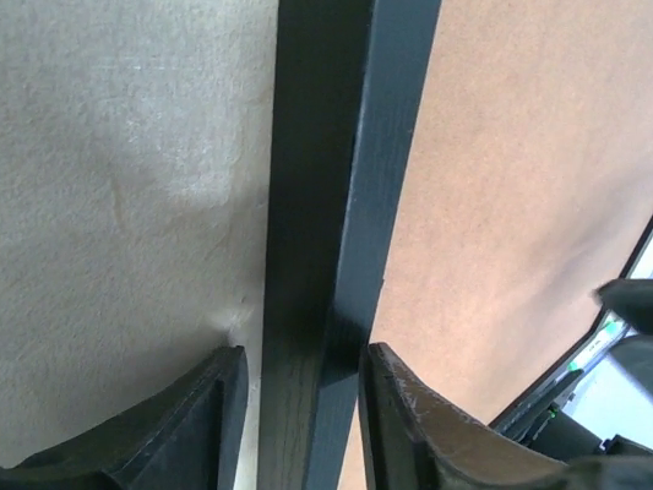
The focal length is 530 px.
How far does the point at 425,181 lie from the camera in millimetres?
169

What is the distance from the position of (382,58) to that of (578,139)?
0.594ft

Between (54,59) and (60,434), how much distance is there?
0.274ft

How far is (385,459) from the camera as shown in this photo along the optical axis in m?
0.095

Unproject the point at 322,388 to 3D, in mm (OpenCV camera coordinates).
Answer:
(-1, 39, 142)

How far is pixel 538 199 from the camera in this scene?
0.246m

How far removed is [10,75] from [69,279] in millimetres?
39

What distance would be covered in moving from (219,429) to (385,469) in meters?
0.035

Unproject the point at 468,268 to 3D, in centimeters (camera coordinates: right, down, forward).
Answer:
(6.2, 1.1, 22.9)

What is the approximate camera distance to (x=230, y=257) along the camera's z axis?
0.129 metres

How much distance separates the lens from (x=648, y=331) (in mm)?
251

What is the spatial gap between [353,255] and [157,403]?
0.052 m

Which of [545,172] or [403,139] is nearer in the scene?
[403,139]

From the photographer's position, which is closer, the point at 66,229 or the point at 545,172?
the point at 66,229

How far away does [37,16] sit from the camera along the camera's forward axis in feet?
0.255

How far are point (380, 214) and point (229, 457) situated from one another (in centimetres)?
6.5

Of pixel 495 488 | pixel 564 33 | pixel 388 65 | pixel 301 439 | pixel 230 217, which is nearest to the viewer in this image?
pixel 495 488

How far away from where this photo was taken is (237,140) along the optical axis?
113 mm

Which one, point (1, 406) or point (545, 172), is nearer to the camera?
point (1, 406)

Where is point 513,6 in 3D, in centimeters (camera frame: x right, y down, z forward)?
(5.5, -7.0, 15.5)

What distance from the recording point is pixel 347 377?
0.148 meters

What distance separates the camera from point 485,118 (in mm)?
177

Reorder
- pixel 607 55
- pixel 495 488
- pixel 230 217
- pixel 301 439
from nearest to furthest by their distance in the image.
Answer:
pixel 495 488 → pixel 230 217 → pixel 301 439 → pixel 607 55
